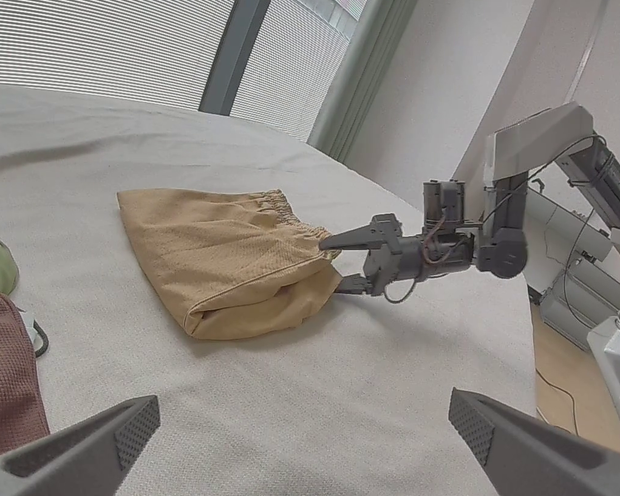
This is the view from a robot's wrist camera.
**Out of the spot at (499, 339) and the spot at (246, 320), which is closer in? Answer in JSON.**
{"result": "spot at (246, 320)"}

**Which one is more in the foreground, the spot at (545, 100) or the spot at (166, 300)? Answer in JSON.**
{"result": "spot at (166, 300)"}

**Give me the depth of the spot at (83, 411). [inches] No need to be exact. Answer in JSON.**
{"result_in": 7}

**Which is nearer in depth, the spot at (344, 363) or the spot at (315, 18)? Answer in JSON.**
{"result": "spot at (344, 363)"}

